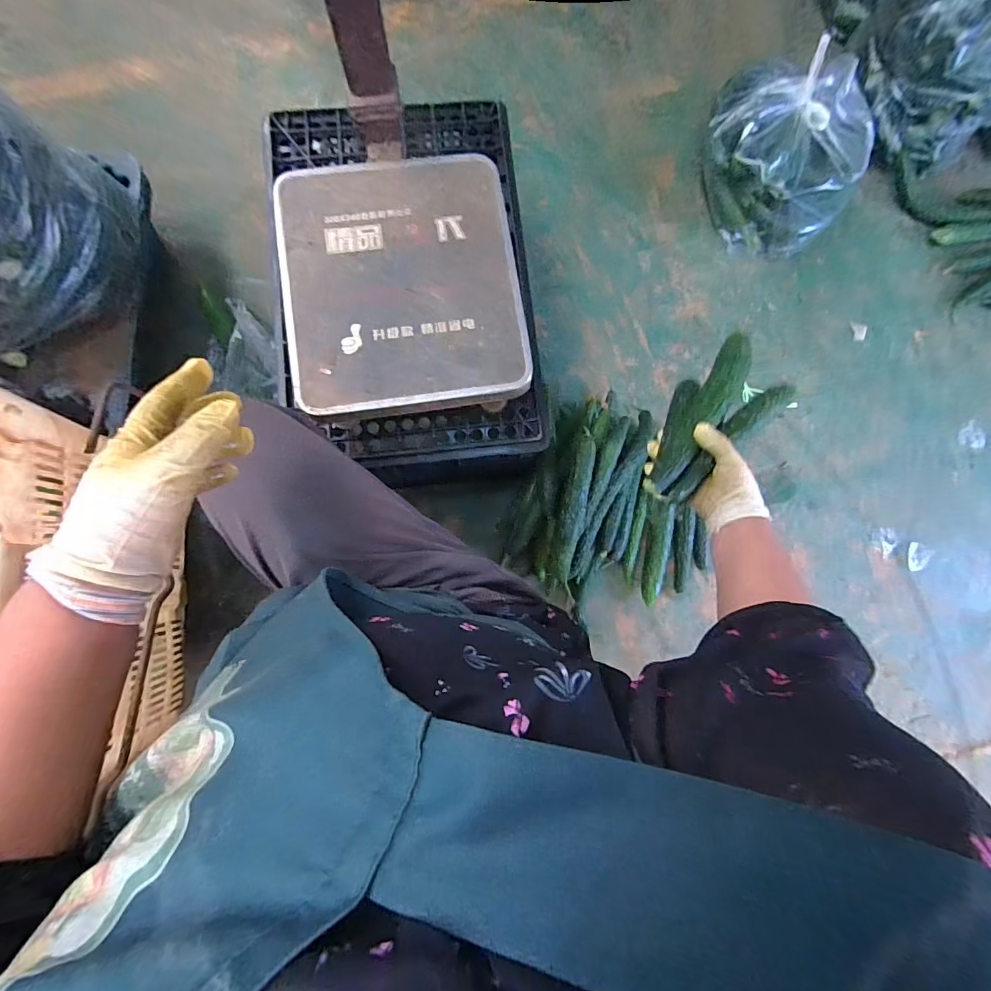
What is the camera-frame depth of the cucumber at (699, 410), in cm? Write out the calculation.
Edge pixels: (750, 344), (652, 486)
True size across the view: about 21.5 cm
Size in the image = sqrt((750 - 652)^2 + (486 - 344)^2) = 173 px
Focal length: about 450 px
Depth = focal length * true size / size in the image = 450 * 21.5 / 173 = 55.9 cm
